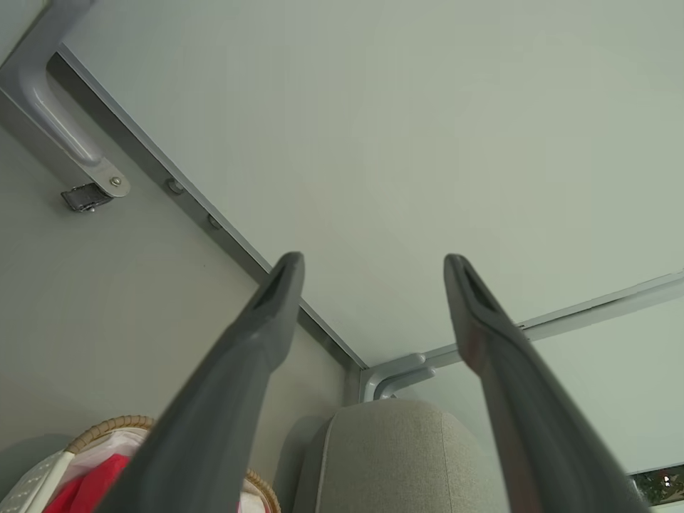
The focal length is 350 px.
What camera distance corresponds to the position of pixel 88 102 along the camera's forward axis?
62.1 cm

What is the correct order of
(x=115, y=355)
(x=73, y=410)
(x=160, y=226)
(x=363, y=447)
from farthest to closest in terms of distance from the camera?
(x=160, y=226) → (x=363, y=447) → (x=115, y=355) → (x=73, y=410)

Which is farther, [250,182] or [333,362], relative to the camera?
[333,362]

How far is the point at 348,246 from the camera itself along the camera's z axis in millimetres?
717

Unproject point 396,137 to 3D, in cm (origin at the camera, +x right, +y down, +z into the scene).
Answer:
(9.1, -19.8, 56.3)

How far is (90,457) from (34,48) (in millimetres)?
468

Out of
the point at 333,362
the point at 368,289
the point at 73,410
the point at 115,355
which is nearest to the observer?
the point at 73,410

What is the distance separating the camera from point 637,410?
97.7 centimetres

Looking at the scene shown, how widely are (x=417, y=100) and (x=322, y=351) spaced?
0.686m

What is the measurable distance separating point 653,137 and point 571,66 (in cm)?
19.2

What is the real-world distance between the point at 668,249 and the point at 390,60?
0.663m

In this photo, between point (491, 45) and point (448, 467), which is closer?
point (491, 45)

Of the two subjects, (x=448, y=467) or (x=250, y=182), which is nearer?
(x=448, y=467)

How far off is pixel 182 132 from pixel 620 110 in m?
0.710

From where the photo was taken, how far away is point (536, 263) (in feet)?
2.288

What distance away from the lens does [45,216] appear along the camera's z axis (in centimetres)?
50.4

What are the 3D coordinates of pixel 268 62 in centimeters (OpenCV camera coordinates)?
(-10.9, -29.1, 51.2)

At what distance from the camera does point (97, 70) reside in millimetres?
547

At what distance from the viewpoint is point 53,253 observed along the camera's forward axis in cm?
49.6

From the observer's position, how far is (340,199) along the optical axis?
0.649 m

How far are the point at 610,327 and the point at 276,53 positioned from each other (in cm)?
92.4

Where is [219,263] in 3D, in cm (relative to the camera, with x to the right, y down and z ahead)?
(-25.9, 1.4, 75.9)

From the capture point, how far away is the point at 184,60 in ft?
1.718
